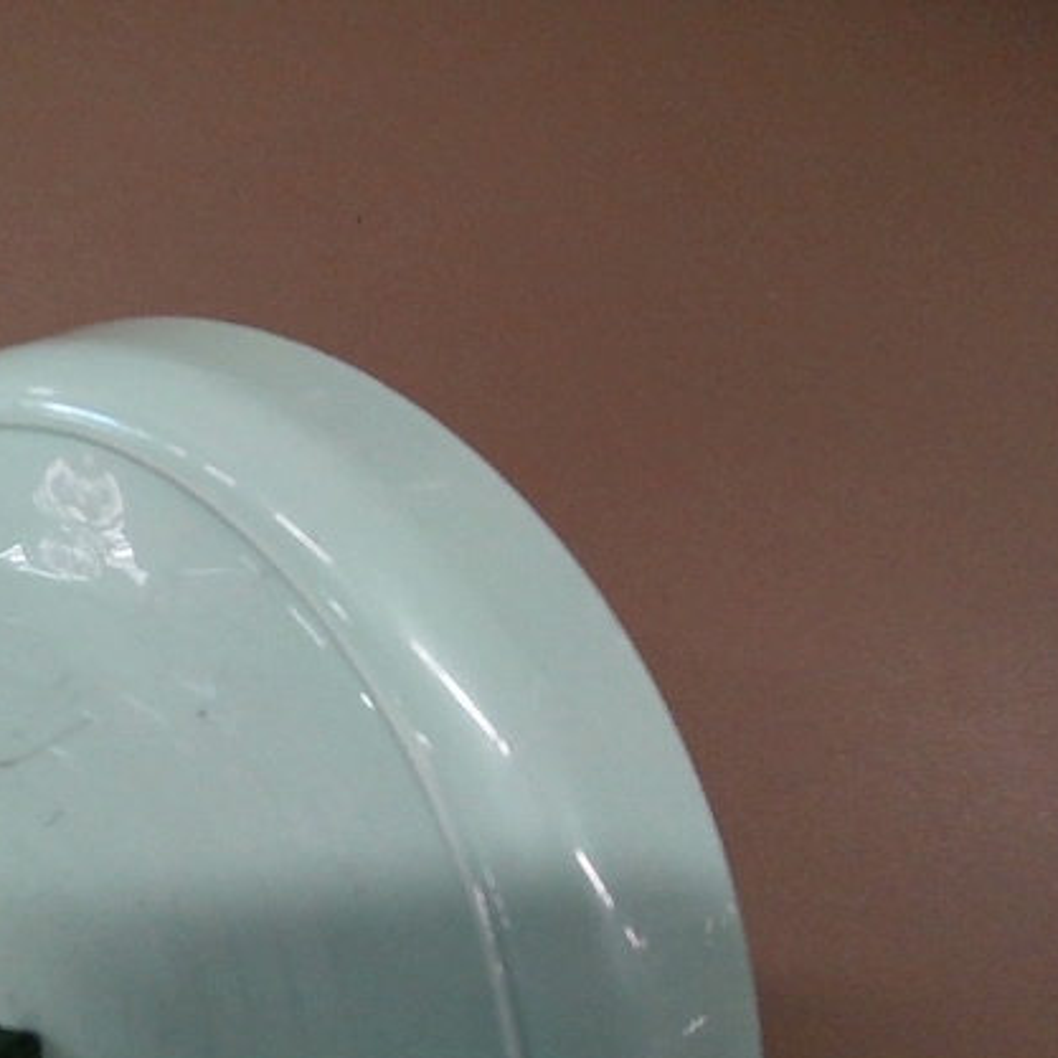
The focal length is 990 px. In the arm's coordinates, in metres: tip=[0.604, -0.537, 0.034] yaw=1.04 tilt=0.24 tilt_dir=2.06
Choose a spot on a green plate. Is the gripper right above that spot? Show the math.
Green plate: at (204, 813)
Spot straight below the gripper: (324, 991)
Error right in the image ~ -0.016 m
Error up in the image ~ 0.035 m
Image right, in the arm's axes = (cos(yaw), sin(yaw)) = (cos(1.04), sin(1.04)) = (0.506, 0.862)
Image up, in the arm's axes = (-sin(yaw), cos(yaw)) = (-0.862, 0.506)
Move = error right * image right + error up * image up = -0.016 * (0.506, 0.862) + 0.035 * (-0.862, 0.506) = (-0.038, 0.004) m
Target = tip + move = (0.604, -0.537) + (-0.038, 0.004) = (0.566, -0.533) m
Length of the move = sqrt((-0.038)**2 + 0.004**2) = 0.038 m
Lined up (within 0.02 m)? 0.038 >= 0.02, so no
